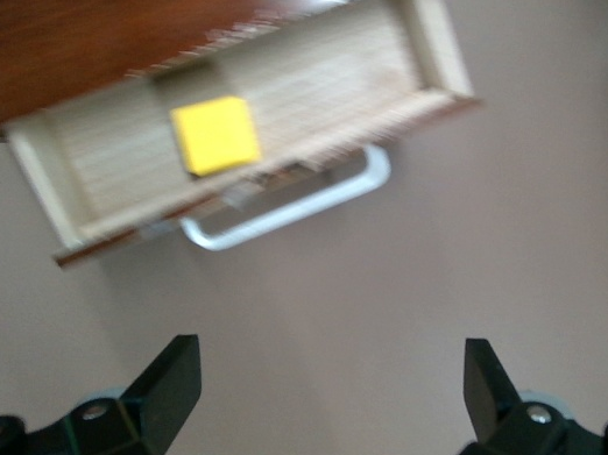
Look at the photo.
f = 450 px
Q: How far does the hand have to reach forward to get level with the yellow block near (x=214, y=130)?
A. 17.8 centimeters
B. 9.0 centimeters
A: A
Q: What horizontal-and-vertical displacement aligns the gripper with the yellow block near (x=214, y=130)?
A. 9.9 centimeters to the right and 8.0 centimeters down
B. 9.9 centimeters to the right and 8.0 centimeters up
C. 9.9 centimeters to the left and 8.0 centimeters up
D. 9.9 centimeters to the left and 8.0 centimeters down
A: C
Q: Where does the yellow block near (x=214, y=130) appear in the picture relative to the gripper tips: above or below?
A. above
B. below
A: A
